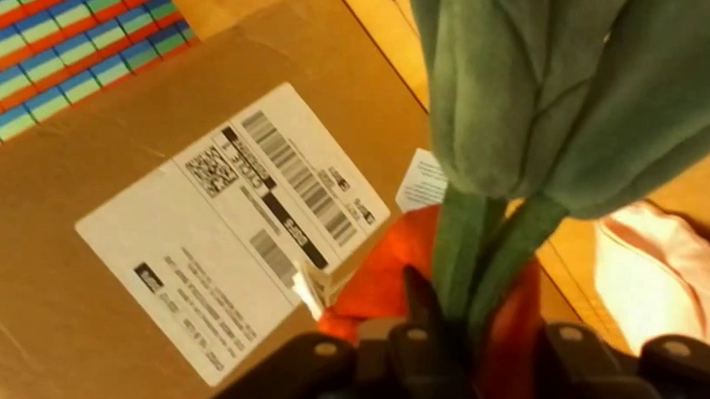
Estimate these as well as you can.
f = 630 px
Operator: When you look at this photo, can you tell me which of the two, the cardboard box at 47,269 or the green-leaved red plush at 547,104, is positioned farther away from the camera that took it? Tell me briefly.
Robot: The cardboard box, I'd say.
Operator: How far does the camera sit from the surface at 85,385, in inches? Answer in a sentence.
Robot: That's 11.0 inches.
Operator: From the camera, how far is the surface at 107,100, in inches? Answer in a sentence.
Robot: It's about 12.8 inches away.
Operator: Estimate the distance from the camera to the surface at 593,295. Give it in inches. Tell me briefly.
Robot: Estimated at 17.5 inches.
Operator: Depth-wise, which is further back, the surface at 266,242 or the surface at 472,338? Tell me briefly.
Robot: The surface at 266,242, I'd say.
